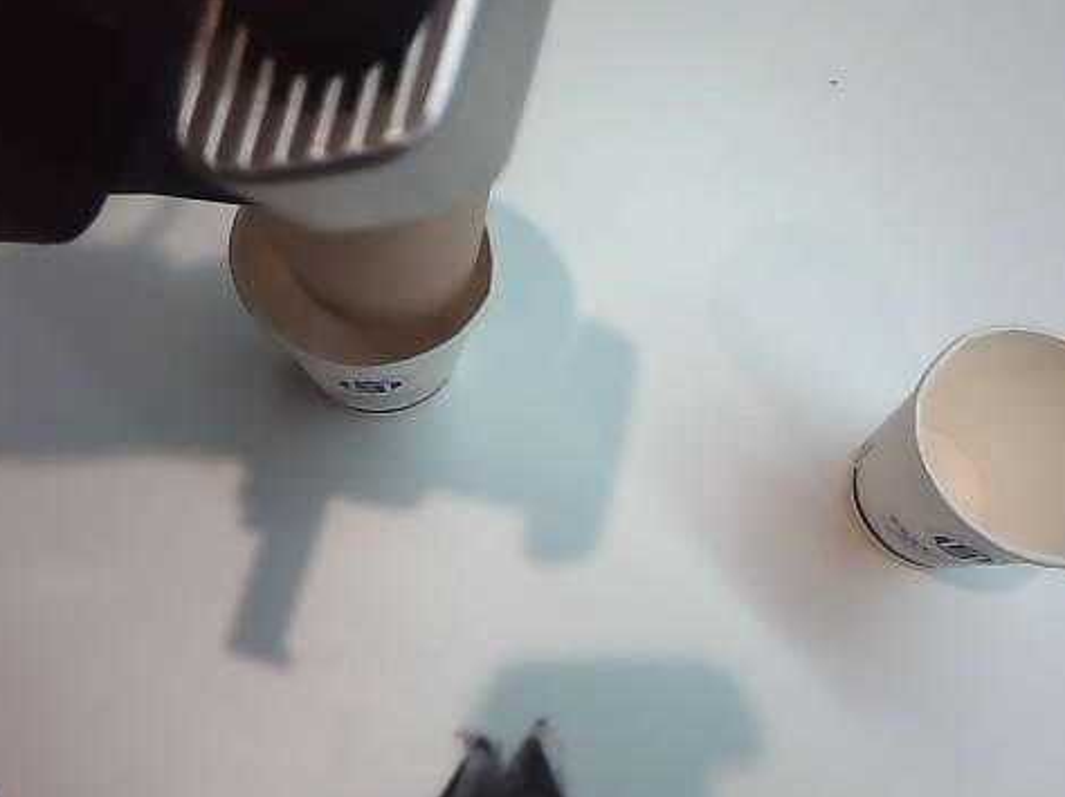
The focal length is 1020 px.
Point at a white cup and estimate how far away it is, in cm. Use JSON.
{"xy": [1012, 459], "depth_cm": 37.5}
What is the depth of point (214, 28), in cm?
8.6
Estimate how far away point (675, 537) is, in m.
0.364
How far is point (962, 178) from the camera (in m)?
0.432
